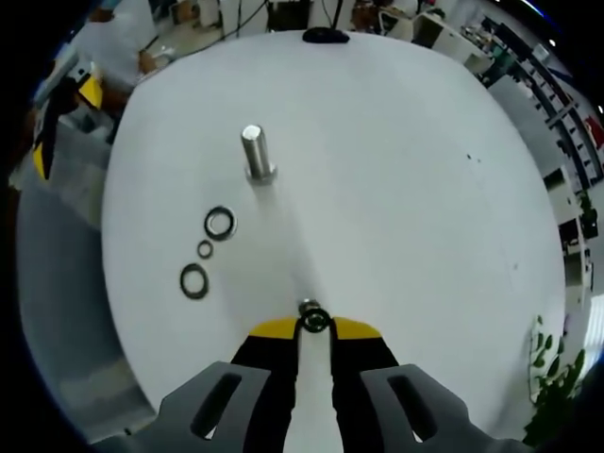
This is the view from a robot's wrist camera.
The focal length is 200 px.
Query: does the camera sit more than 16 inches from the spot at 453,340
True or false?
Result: False
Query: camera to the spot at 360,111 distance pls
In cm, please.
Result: 23.5 centimeters, roughly.
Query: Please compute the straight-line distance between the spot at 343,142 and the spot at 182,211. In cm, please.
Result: About 19.5 centimeters.
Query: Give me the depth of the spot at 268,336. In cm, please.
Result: 8.2 centimeters, roughly.
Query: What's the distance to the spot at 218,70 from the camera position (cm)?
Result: Looks like 24.7 centimeters.
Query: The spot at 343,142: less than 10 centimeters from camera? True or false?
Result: False
